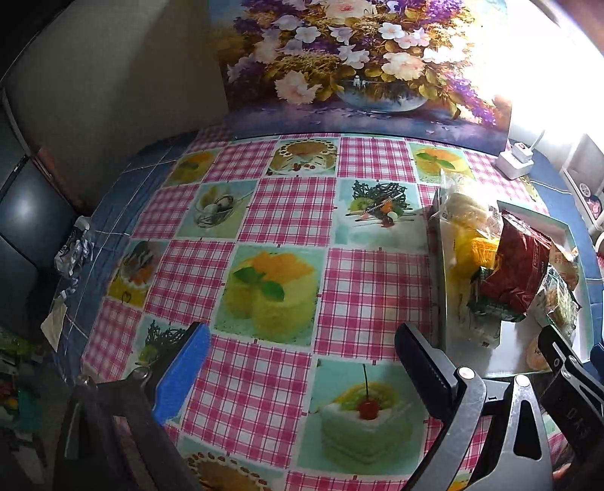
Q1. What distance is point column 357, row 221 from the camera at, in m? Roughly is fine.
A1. 0.29

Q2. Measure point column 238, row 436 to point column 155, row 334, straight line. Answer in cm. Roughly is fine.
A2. 17

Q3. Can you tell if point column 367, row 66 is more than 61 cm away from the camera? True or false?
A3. false

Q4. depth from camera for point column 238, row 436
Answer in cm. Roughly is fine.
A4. 18

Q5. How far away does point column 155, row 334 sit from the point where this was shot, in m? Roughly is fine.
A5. 0.25

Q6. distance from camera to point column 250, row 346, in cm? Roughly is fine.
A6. 23

